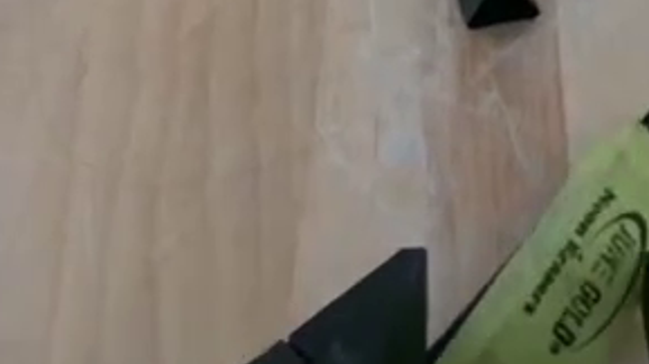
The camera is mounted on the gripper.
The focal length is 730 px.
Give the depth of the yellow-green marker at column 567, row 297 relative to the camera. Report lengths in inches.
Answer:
3.9 in
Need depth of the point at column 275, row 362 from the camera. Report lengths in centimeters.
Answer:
7.2 cm
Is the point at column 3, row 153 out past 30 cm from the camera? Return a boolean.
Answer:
false
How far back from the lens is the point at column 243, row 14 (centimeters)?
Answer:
14.7 cm
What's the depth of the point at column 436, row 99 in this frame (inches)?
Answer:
5.2 in
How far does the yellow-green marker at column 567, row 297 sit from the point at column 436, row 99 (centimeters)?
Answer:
4.7 cm
